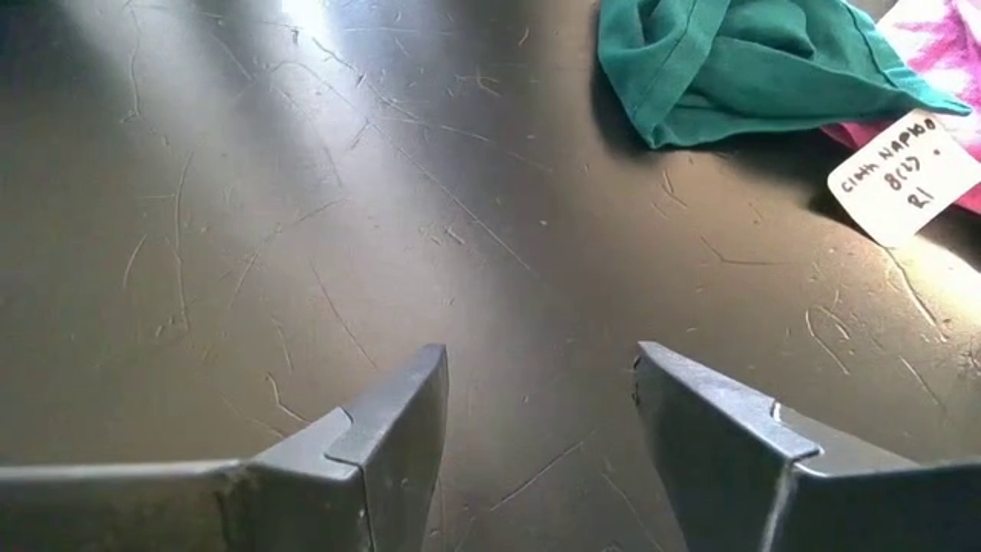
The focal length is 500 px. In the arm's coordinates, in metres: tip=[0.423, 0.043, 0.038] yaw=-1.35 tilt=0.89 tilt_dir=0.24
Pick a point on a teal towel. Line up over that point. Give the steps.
Teal towel: pixel (724, 68)
Where the gripper would land: (539, 413)
Offset right in the picture ≈ 0.074 m
Offset up in the picture ≈ 0.126 m
Picture right, in the arm's axes = (cos(yaw), sin(yaw)) = (cos(-1.35), sin(-1.35)) = (0.219, -0.976)
Picture up, in the arm's axes = (-sin(yaw), cos(yaw)) = (0.976, 0.219)
Move = offset right × picture right + offset up × picture up = 0.074 × (0.219, -0.976) + 0.126 × (0.976, 0.219) = (0.139, -0.045) m
Goal = tip + move = (0.423, 0.043) + (0.139, -0.045) = (0.562, -0.002) m
Distance to move = √(0.139² + (-0.045)²) = 0.146 m
Lined up already (within 0.02 m)? 0.146 ≥ 0.02, so no
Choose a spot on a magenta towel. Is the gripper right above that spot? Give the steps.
Magenta towel: pixel (931, 28)
Where the gripper would land: (539, 413)
Offset right in the picture ≈ 0.182 m
Offset up in the picture ≈ 0.171 m
Picture right, in the arm's axes = (cos(yaw), sin(yaw)) = (cos(-1.35), sin(-1.35)) = (0.219, -0.976)
Picture up, in the arm's axes = (-sin(yaw), cos(yaw)) = (0.976, 0.219)
Move = offset right × picture right + offset up × picture up = 0.182 × (0.219, -0.976) + 0.171 × (0.976, 0.219) = (0.207, -0.140) m
Goal = tip + move = (0.423, 0.043) + (0.207, -0.140) = (0.630, -0.097) m
Distance to move = √(0.207² + (-0.140)²) = 0.250 m
Lined up (within 0.02 m)? 0.250 ≥ 0.02, so no
